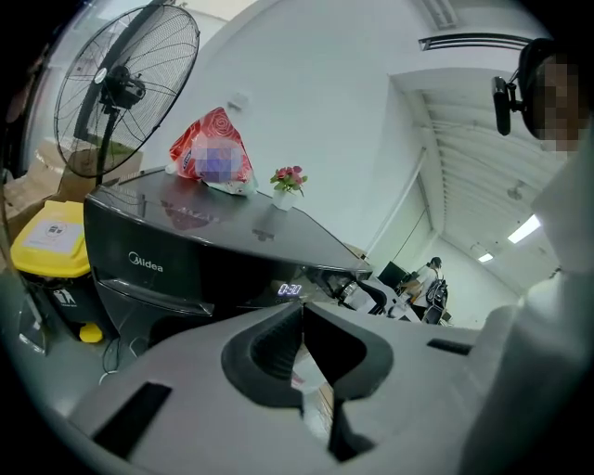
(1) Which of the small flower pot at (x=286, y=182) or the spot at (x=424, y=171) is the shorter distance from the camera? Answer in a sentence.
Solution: Of the small flower pot at (x=286, y=182) and the spot at (x=424, y=171), nearest the camera position is the small flower pot at (x=286, y=182).
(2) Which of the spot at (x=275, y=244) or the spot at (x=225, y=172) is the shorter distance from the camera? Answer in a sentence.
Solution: Of the spot at (x=275, y=244) and the spot at (x=225, y=172), nearest the camera position is the spot at (x=275, y=244).
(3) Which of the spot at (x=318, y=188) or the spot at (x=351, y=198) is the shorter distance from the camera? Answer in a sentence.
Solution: Of the spot at (x=318, y=188) and the spot at (x=351, y=198), nearest the camera position is the spot at (x=318, y=188).
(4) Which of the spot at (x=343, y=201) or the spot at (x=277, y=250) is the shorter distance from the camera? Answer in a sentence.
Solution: Of the spot at (x=343, y=201) and the spot at (x=277, y=250), nearest the camera position is the spot at (x=277, y=250).
